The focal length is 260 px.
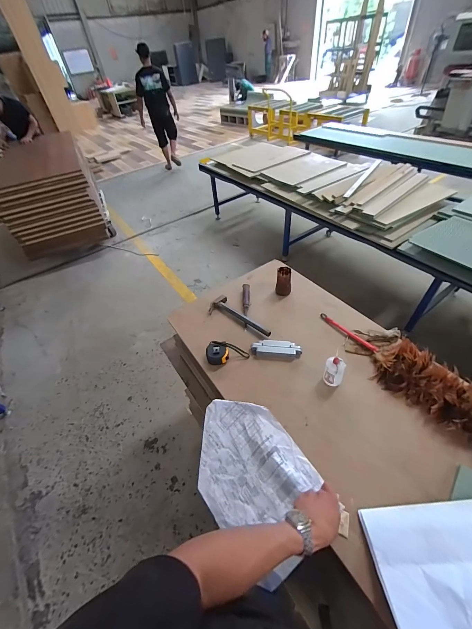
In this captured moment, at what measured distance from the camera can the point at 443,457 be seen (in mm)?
644

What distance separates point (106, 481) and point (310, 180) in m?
2.474

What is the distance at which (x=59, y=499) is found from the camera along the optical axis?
1387mm

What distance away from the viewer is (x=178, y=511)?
128.8 centimetres

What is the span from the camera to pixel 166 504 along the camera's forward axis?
132.9cm

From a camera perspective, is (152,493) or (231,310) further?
(152,493)

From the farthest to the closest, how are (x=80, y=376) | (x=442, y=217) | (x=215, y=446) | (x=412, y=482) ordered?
(x=80, y=376) > (x=442, y=217) > (x=215, y=446) > (x=412, y=482)

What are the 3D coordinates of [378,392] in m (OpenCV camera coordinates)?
(0.426, 0.234, 0.781)

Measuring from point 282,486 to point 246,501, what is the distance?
10.2cm

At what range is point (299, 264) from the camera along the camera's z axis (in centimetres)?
255.1

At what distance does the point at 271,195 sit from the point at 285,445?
2140mm

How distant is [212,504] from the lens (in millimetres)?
708

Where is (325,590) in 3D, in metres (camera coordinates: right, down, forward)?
(0.234, 0.723, 0.682)

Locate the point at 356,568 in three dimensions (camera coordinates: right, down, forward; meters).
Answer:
(0.243, 0.514, 0.527)

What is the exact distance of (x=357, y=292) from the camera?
7.696 ft

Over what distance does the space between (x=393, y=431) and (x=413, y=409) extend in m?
0.094

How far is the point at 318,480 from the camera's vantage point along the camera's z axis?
0.634 meters

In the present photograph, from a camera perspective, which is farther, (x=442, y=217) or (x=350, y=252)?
(x=350, y=252)

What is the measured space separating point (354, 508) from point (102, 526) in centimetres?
131.4

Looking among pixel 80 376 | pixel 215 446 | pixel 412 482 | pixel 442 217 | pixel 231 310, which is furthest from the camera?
pixel 80 376

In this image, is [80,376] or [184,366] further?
[80,376]

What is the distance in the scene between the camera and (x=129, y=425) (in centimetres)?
164.0

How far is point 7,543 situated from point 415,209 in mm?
2978
